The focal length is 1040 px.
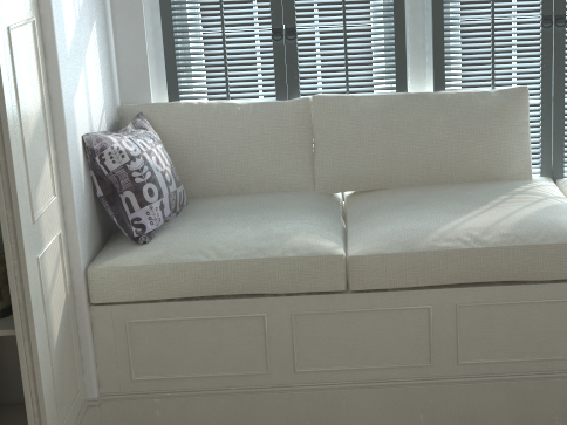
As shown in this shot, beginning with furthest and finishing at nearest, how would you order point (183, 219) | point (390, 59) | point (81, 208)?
point (390, 59), point (183, 219), point (81, 208)

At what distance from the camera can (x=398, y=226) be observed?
10.7ft

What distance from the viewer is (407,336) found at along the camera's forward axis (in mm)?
3184

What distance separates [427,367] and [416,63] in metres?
1.15

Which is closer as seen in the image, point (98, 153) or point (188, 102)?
point (98, 153)

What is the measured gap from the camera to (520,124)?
3.63 meters

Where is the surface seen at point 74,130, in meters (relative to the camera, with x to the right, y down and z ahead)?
(-0.61, -0.24, 3.10)

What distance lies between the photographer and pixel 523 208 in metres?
3.30

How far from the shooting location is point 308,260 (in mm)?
3115

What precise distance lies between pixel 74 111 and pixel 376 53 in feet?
3.95

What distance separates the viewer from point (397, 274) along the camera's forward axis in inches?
123

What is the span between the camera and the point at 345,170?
3.65 meters

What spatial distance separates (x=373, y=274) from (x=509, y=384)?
0.56 metres

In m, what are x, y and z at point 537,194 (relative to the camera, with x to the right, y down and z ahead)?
(0.85, -0.06, 3.45)

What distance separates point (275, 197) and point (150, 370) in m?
0.75

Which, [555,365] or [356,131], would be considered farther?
[356,131]

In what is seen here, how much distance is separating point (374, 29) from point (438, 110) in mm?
396

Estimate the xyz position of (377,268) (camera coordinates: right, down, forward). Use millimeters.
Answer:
(283, 168, 3108)

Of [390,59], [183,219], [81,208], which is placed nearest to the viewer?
[81,208]

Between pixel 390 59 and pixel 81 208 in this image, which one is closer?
pixel 81 208

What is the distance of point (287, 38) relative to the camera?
367cm

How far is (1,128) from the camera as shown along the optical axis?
2.61 metres

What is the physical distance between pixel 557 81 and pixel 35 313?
79.1 inches
